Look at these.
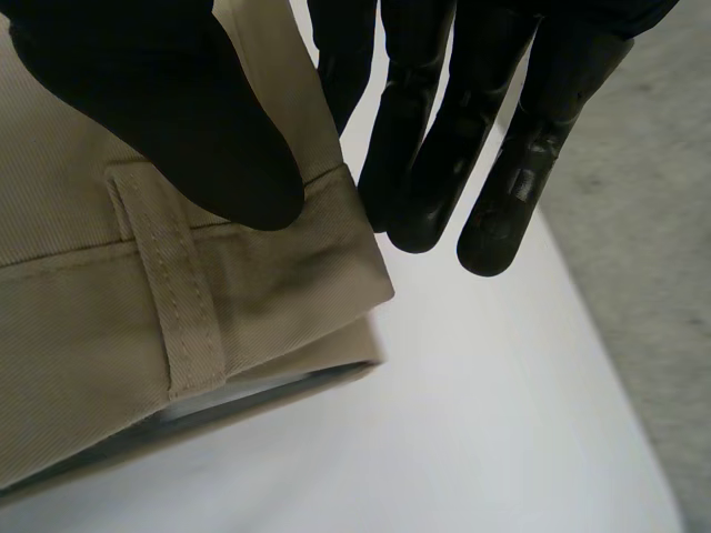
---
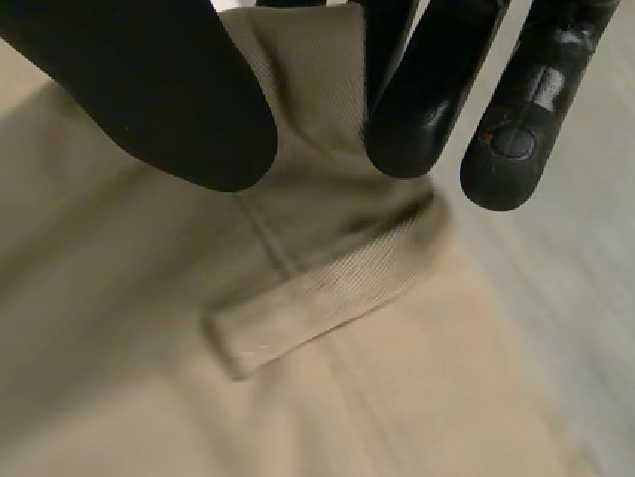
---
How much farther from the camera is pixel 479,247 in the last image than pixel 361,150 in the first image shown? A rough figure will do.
10 in
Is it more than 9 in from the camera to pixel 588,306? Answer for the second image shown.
yes
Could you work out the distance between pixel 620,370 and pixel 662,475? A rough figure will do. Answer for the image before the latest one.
roughly 5 in
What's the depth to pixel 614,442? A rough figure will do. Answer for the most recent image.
roughly 22 in
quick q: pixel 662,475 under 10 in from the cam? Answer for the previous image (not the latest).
no
